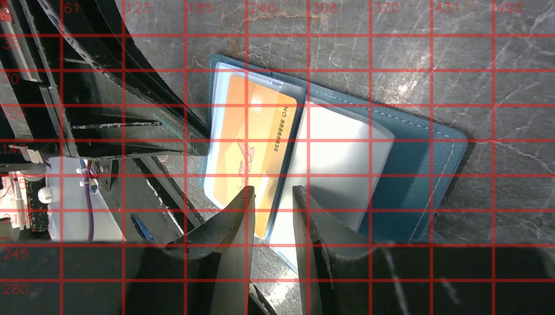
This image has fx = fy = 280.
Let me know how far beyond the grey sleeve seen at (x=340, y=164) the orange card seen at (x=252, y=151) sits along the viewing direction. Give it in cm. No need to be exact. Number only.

3

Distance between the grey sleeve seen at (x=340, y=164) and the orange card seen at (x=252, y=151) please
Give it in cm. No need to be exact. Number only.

5

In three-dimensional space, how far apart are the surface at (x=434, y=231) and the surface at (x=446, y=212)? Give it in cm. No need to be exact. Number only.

1

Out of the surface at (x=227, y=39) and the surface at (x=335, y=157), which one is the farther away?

surface at (x=227, y=39)

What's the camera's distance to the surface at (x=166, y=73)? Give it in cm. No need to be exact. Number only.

25

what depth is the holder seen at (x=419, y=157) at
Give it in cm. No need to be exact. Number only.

12

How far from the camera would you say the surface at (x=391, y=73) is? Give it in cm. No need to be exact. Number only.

12

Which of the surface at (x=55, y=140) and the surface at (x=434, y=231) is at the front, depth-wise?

surface at (x=434, y=231)

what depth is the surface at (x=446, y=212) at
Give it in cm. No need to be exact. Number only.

11

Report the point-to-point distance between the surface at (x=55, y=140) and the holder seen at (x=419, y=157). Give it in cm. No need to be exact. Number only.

20

